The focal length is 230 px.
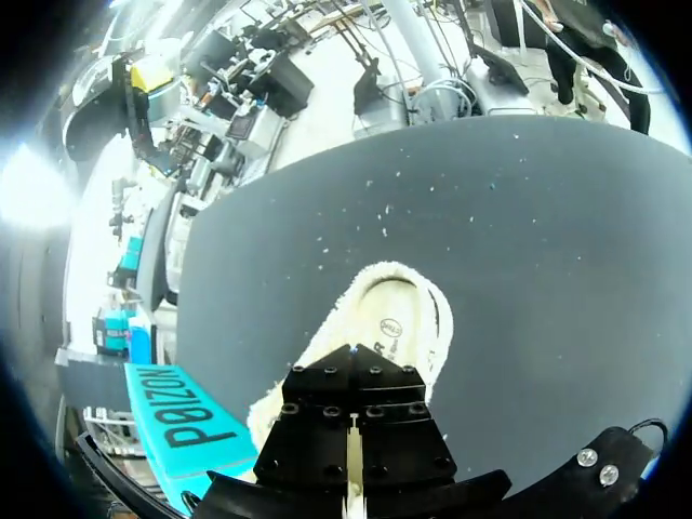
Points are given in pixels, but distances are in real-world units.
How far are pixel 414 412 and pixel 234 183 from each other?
224.4 centimetres

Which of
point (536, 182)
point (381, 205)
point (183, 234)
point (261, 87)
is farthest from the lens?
point (183, 234)

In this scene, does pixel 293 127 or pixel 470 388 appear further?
pixel 293 127

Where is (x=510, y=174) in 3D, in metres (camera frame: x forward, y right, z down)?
(0.146, 0.132, -0.076)

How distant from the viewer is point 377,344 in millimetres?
142

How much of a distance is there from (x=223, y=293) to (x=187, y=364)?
24.5 cm

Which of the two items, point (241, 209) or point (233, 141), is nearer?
point (241, 209)

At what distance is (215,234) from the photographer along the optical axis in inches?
15.15

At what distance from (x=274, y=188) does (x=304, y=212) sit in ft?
0.294

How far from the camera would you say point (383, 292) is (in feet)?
0.465

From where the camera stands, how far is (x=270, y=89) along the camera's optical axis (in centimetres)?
143.6

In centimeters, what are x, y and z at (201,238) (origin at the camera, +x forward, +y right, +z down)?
(42.7, -33.6, -6.1)

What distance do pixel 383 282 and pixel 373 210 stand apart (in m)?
0.091

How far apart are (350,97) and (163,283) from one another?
1.763 metres

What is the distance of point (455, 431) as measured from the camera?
0.423 ft

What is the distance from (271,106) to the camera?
1627 millimetres

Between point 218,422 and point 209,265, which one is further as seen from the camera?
point 209,265

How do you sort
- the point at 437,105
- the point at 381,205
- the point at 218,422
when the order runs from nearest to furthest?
the point at 381,205 < the point at 218,422 < the point at 437,105

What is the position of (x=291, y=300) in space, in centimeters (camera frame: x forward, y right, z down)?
(23.8, -6.6, 3.7)

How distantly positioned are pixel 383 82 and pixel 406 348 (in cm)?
117.7

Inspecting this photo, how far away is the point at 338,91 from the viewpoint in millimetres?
1528

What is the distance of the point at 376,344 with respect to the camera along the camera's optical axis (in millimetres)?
142

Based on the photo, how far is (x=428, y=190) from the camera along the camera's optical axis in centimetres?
18.3
